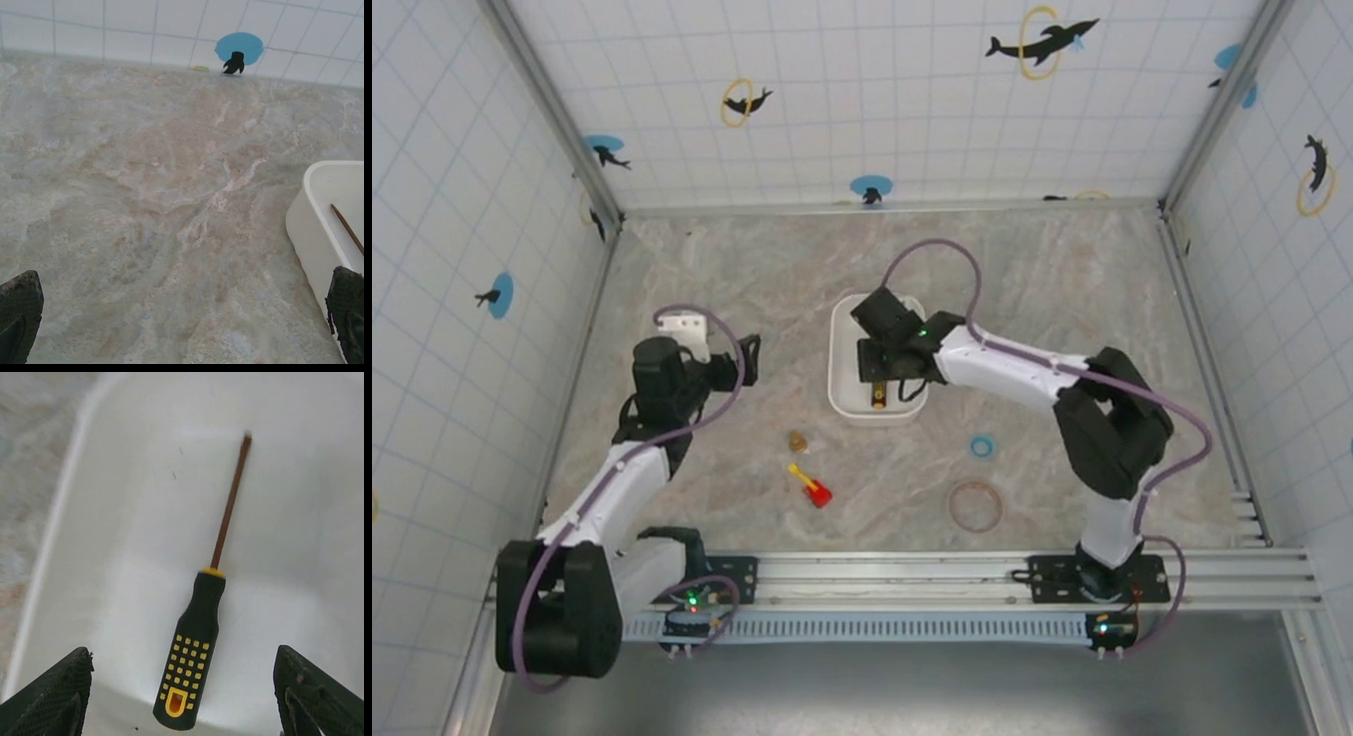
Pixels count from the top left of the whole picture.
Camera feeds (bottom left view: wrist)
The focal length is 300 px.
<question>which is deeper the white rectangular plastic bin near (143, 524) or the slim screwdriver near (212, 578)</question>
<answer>the white rectangular plastic bin</answer>
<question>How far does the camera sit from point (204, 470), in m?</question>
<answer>approximately 0.209 m</answer>
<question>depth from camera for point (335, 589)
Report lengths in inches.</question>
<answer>approximately 7.2 in</answer>
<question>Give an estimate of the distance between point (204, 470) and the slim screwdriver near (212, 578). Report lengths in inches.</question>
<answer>approximately 3.1 in</answer>
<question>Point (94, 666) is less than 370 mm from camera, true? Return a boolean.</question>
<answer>true</answer>
